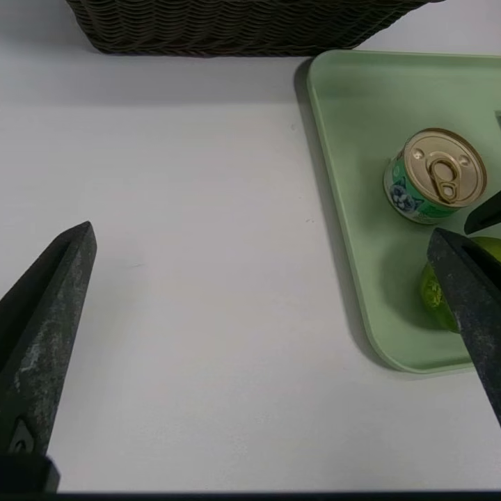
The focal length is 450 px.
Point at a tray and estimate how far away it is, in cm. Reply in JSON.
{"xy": [385, 94], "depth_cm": 38.4}
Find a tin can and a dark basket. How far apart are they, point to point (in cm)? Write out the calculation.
Tin can: pixel (435, 175), depth ≈ 31.8 cm
Dark basket: pixel (131, 26), depth ≈ 31.4 cm
Gap in the image plane ≈ 23.9 cm
Depth gap = 31.8 − 31.4 = 0.4 cm
Distance = √(gap in the image plane² + depth gap²) = √(23.9² + 0.4²) = 23.9 cm
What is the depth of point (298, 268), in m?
0.31
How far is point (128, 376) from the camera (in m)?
0.27
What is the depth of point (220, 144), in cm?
33.7
